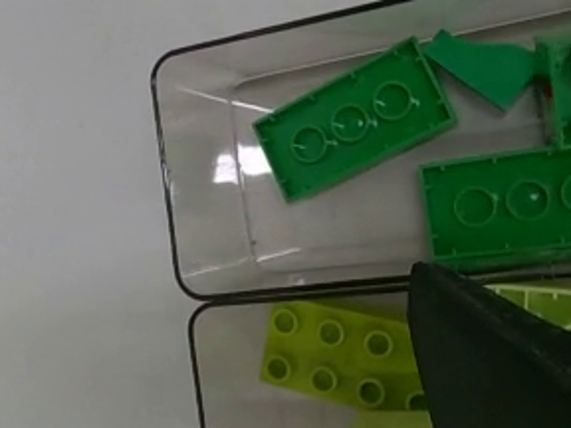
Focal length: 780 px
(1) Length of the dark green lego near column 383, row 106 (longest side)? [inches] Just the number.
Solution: 2.5
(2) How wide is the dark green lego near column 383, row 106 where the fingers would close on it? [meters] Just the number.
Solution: 0.032
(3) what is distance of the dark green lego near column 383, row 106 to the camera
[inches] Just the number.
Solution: 10.2
